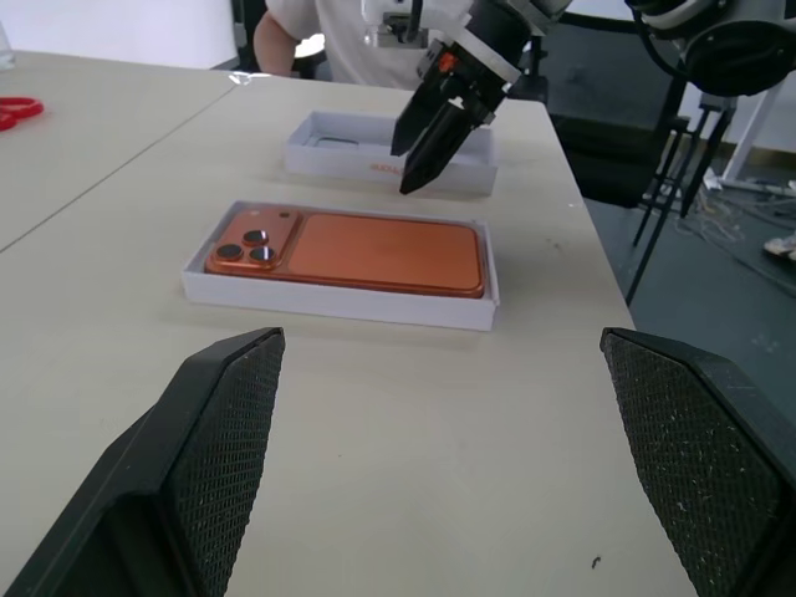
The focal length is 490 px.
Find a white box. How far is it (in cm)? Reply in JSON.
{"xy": [253, 292], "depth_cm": 27.1}
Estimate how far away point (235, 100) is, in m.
0.587
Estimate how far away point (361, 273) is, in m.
0.275
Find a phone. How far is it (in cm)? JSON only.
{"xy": [305, 245], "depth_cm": 29.3}
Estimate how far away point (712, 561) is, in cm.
6.8
